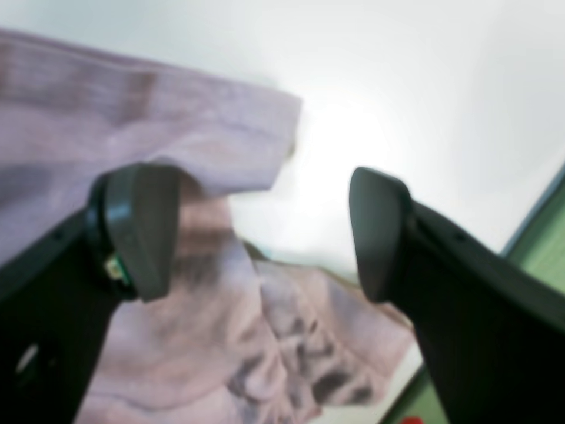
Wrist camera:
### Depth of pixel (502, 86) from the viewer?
13.6 centimeters.

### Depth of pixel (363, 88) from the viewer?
11.8 centimeters.

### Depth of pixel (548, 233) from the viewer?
19.1 centimeters.

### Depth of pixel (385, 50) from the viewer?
11.4 centimeters.

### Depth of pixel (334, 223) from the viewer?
14.5 centimeters.

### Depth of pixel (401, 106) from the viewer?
12.6 centimeters.

